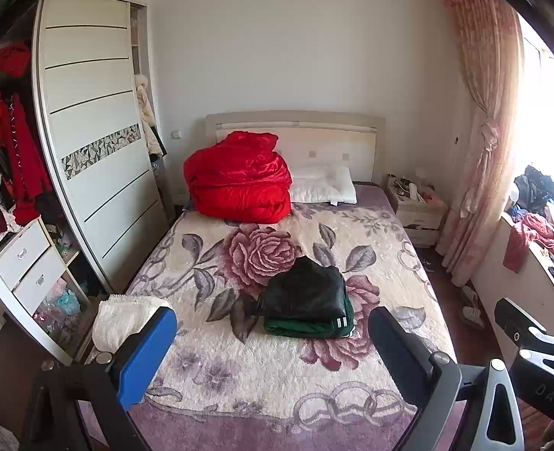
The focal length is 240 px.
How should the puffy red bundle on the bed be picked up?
Grip a thick fold of the fabric firmly and lift slowly, since it is soft and bulky.

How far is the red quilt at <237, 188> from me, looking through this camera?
It's about 1.21 m away.

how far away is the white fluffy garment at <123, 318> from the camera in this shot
The depth is 0.65 m.

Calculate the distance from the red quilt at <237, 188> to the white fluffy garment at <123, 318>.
They're about 0.83 m apart.

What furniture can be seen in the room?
A bed, a wardrobe, a bedside table and a drawer unit

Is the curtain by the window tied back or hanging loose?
Tied back

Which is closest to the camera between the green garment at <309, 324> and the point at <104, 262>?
Going with the green garment at <309, 324>.

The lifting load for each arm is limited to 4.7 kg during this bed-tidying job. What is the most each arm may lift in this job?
Each arm may lift at most 4.7 kg.

